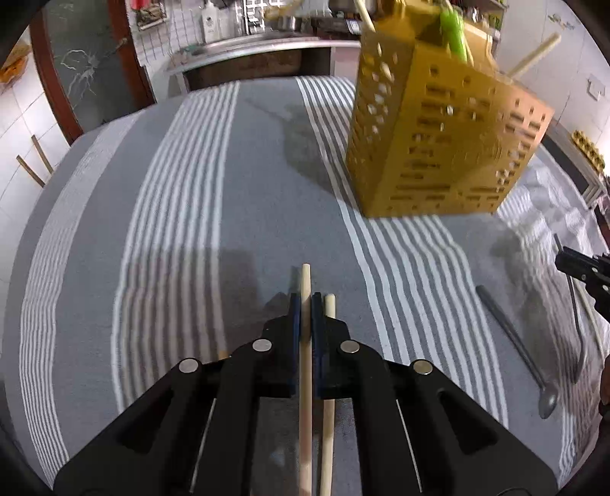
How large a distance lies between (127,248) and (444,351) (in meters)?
0.244

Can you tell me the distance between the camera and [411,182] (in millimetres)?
145

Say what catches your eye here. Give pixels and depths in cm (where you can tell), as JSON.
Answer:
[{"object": "thin dark utensil", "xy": [577, 324]}, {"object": "dark-handled spoon", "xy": [534, 366]}, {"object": "yellow perforated utensil holder", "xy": [442, 129], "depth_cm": 10.8}, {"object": "striped grey cloth", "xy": [190, 228], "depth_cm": 16.3}, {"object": "pale wooden chopstick", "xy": [305, 282], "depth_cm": 12.6}]

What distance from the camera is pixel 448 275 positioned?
0.147 m

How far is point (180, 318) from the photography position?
127mm

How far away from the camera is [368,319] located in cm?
13.2

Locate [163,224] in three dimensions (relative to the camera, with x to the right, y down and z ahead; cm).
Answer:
(-11.3, -1.5, 16.4)

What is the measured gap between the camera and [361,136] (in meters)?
0.159

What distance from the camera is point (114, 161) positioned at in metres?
0.213

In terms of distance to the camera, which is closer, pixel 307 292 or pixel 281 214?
pixel 307 292

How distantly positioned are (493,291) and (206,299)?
0.209 meters

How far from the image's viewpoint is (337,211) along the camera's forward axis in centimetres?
17.6

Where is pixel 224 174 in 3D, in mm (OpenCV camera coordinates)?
(-71, -61, 194)

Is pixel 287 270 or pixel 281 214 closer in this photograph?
pixel 287 270

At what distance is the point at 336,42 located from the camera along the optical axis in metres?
0.640

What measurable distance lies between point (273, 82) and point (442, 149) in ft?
0.998

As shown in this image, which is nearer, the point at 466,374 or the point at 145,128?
the point at 466,374

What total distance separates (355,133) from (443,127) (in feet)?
0.263
